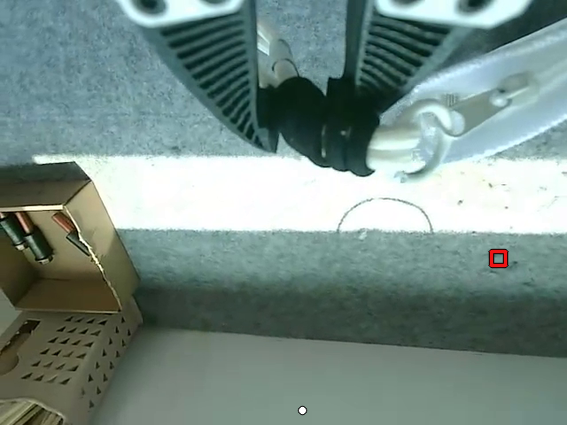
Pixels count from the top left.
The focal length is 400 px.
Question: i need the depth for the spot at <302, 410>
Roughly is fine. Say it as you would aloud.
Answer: forty-four centimetres

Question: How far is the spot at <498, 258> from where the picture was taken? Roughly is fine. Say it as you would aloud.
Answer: thirty-nine centimetres

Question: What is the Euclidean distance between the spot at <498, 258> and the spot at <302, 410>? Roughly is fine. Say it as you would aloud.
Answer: twenty-six centimetres

